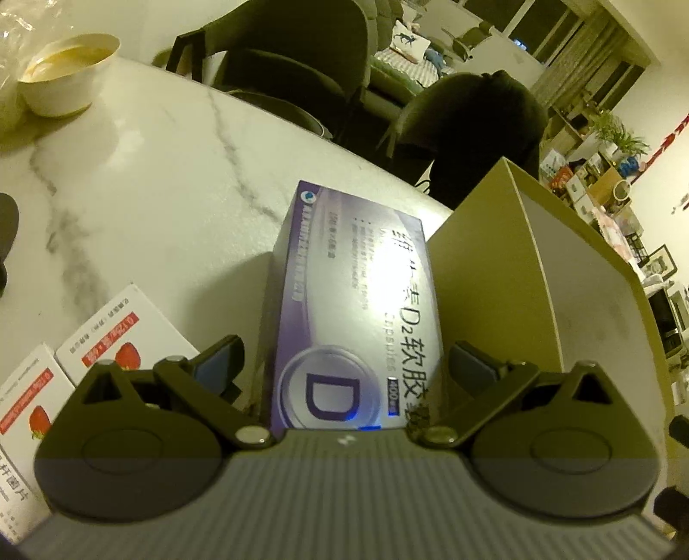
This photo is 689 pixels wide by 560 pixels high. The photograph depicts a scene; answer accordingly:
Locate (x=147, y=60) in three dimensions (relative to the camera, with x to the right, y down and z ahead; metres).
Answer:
(-0.478, -0.496, 0.534)

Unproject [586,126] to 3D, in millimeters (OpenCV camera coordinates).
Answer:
(2962, -1731, 2833)

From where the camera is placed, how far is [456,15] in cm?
303.0

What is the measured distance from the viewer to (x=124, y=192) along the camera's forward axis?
0.201 meters

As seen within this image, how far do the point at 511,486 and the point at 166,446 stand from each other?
66 millimetres

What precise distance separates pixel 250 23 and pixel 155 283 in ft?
3.024

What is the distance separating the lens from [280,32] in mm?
768

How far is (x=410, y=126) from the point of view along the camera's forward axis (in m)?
0.680

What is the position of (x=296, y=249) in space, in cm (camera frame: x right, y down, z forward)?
(-2.4, -0.9, 15.2)

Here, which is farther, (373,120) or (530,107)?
(373,120)

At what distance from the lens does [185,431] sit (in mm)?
55

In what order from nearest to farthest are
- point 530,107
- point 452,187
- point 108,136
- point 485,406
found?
point 485,406
point 108,136
point 530,107
point 452,187

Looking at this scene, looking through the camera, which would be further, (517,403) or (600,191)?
(600,191)

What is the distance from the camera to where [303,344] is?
4.91 inches

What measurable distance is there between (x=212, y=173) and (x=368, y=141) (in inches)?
29.78

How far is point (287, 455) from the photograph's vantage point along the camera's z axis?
0.173 feet

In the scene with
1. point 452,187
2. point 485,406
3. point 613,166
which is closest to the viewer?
point 485,406

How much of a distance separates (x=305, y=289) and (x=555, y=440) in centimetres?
11.4

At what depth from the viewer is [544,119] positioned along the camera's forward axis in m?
0.652

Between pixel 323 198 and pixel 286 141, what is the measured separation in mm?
169

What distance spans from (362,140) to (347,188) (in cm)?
69.2

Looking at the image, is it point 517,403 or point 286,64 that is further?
point 286,64

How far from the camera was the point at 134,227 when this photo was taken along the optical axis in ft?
0.627
